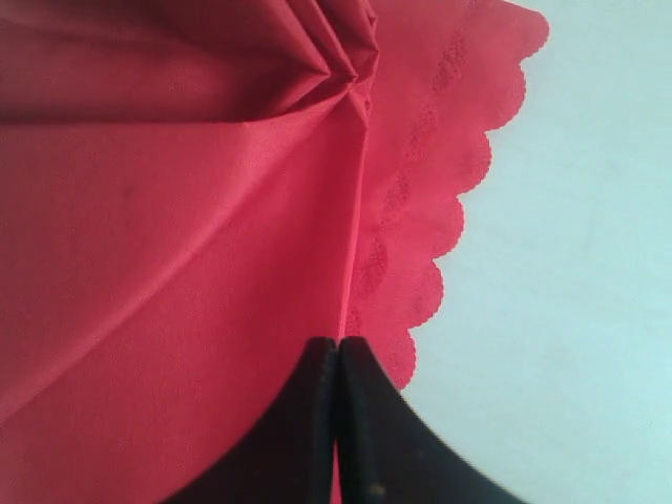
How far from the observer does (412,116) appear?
0.267 m

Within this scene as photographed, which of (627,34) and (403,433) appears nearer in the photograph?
(403,433)

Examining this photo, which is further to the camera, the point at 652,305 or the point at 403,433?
the point at 652,305

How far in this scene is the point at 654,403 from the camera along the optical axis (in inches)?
10.64

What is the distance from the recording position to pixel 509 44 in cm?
27.5

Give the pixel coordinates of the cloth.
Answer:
(180, 211)

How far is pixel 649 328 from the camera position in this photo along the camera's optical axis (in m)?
0.275

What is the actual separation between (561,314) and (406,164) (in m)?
0.113

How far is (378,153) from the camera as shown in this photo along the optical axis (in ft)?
0.859

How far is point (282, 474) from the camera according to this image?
0.066m

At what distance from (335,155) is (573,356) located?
6.36 inches

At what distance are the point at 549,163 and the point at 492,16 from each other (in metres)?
0.084

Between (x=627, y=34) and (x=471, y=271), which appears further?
(x=627, y=34)

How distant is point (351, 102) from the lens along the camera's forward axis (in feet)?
0.843

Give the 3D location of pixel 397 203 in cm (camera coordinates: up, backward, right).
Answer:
(1.5, -26.2, 3.2)

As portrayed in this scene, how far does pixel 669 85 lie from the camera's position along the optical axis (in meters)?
0.293

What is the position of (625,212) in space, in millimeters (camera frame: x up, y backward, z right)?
(11, -282, 157)

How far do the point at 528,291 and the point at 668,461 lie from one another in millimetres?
111
